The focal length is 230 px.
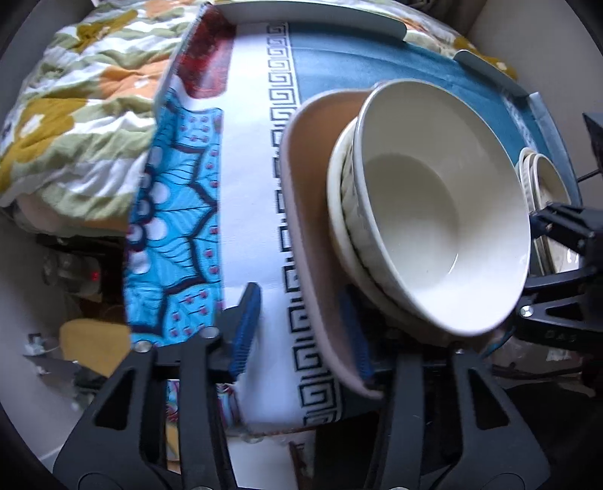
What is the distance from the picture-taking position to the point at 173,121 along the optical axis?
0.467 feet

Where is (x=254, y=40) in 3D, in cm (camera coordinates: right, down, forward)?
(-5.4, -22.1, 19.7)

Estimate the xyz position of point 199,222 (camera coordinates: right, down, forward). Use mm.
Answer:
(-67, -6, 142)

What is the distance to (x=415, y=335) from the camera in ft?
0.246

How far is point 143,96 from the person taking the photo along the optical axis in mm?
377

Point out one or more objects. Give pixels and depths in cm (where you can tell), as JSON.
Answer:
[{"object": "floral quilt", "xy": [75, 113]}, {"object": "tan square plate", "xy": [308, 233], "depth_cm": 8.8}]

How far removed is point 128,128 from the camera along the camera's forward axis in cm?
33.2

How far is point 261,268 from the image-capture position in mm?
141

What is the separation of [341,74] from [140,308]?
26.5 centimetres

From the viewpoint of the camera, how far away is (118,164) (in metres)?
0.314

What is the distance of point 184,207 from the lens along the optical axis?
14.3 centimetres

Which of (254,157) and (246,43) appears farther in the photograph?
(246,43)

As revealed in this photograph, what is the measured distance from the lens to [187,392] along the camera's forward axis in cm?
4.9

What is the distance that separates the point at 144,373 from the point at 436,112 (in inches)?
6.93

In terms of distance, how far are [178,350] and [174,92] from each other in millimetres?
172

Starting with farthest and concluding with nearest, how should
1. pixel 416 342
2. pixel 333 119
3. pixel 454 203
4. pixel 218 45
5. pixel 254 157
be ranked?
pixel 218 45 → pixel 254 157 → pixel 454 203 → pixel 333 119 → pixel 416 342

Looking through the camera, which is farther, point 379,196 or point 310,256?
point 379,196

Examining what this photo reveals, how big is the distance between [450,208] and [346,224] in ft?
0.317
